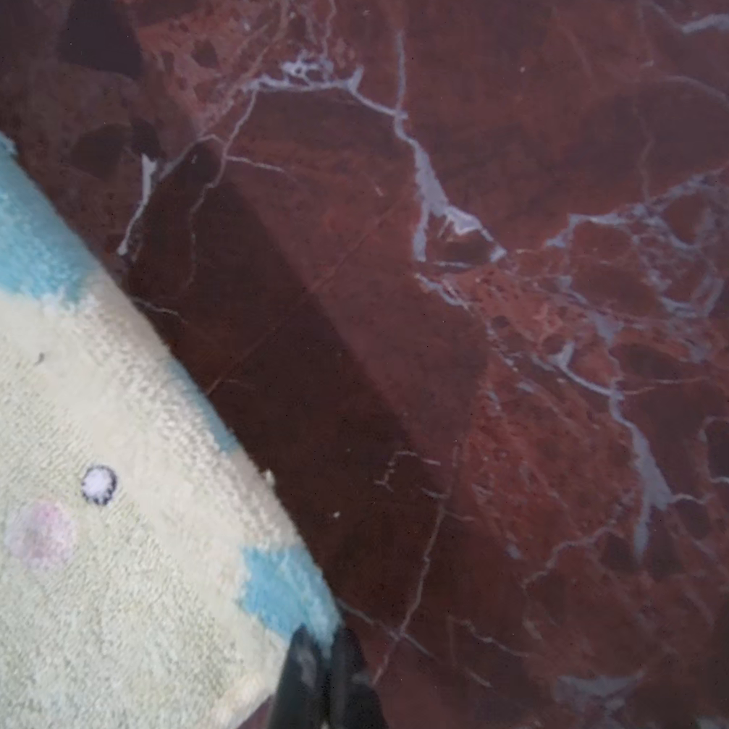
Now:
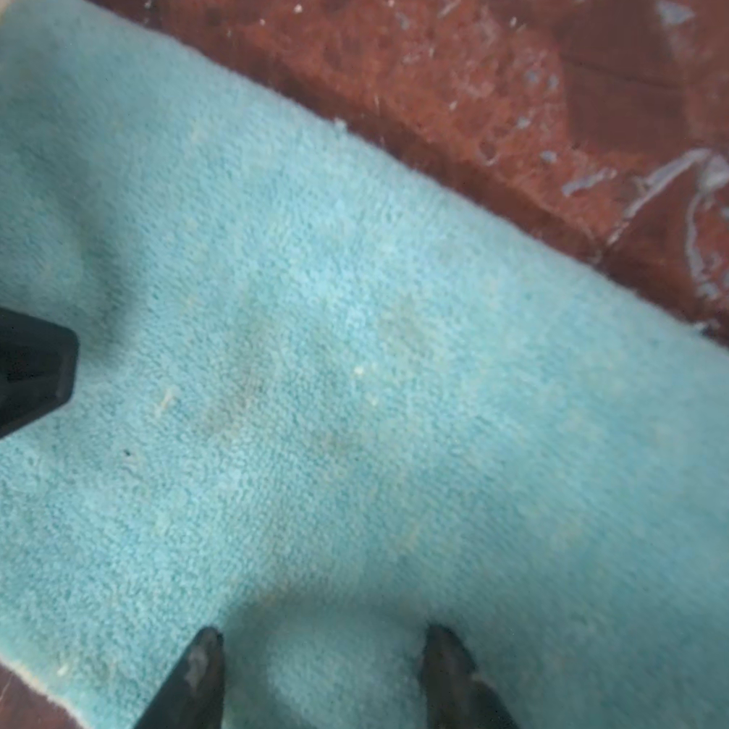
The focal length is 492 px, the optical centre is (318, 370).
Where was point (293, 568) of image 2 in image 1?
out of view
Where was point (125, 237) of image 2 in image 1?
out of view
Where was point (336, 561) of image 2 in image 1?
out of view
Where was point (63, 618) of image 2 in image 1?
out of view
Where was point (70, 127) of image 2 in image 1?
out of view
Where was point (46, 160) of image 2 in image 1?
out of view
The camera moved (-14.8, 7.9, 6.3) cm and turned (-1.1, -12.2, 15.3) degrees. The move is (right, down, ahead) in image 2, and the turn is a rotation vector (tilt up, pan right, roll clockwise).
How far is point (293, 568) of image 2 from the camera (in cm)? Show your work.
Same point in image 1: out of view, so can't triangulate
Depth by eye ≈ 9.7 cm
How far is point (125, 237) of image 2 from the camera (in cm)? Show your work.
Same point in image 1: out of view, so can't triangulate
Depth by eye ≈ 10.5 cm
